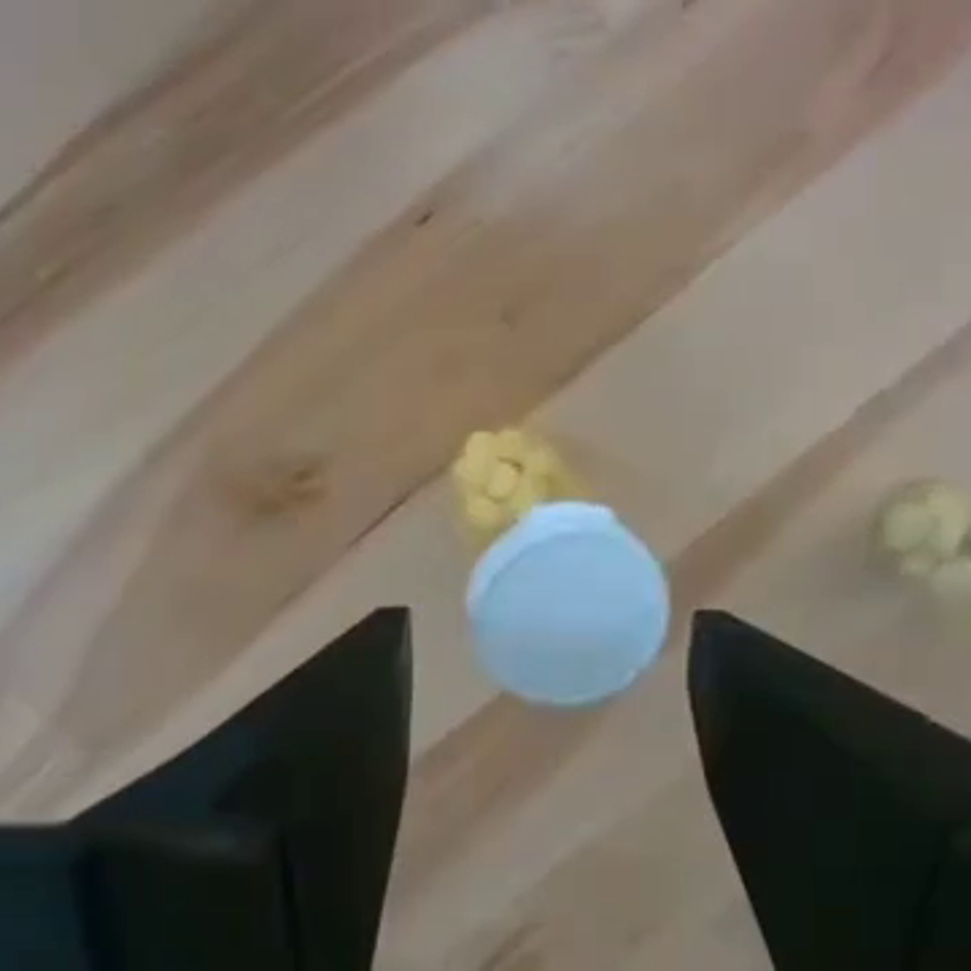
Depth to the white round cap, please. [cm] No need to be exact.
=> 11 cm
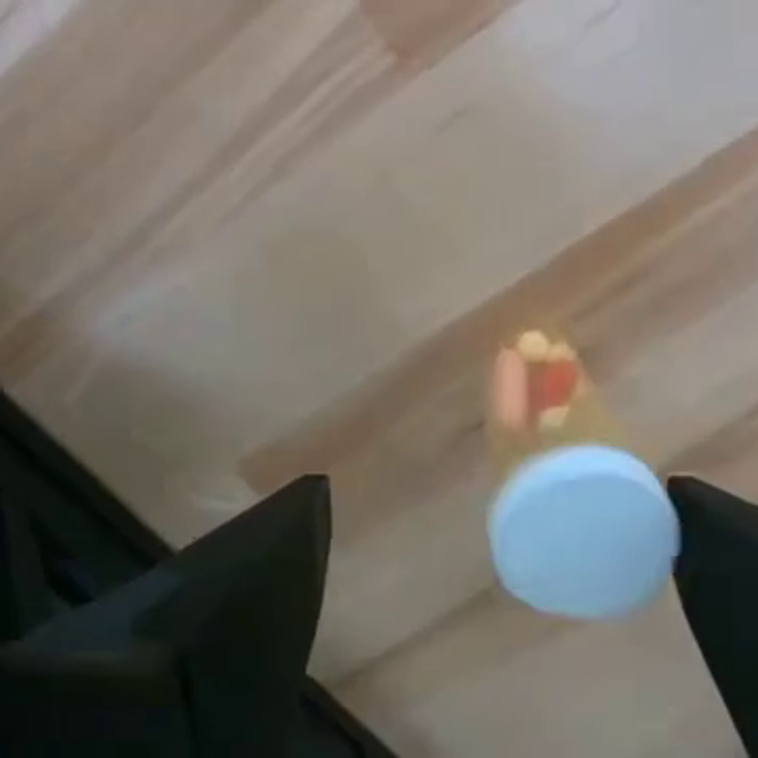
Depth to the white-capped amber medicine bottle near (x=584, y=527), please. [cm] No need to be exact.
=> 9 cm
